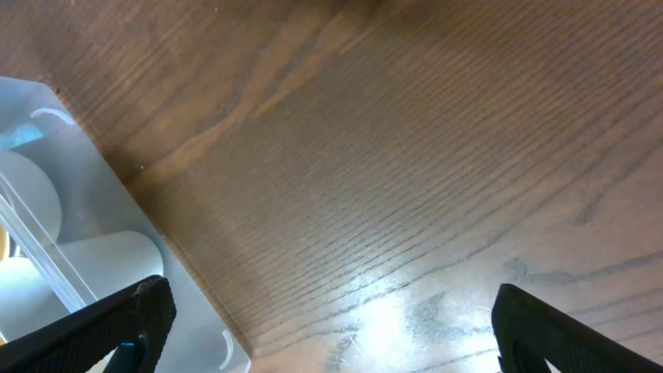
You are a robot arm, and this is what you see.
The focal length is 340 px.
Q1. For this image, is the spot at column 235, row 300 less than 560 millimetres away from the camera?
A1. yep

Q2. For this image, determine the depth of the spot at column 167, row 110. (in mm) A rough figure will do.
A2. 257 millimetres

Q3. Need depth of the spot at column 229, row 124 from the camera. (in mm) A rough figure will do.
A3. 250 millimetres

